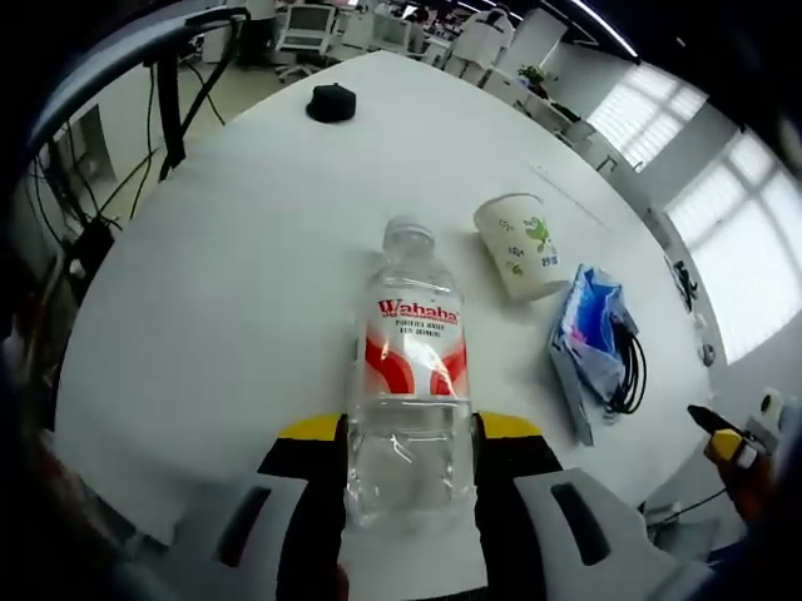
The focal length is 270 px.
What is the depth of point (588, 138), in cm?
223.5
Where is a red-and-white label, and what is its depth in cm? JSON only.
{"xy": [416, 356], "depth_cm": 10.4}
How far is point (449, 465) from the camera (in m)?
0.088
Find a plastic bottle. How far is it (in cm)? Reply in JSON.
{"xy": [410, 445], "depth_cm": 8.8}
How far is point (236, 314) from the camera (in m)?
0.135
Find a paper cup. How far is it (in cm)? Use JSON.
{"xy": [510, 222], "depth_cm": 19.5}
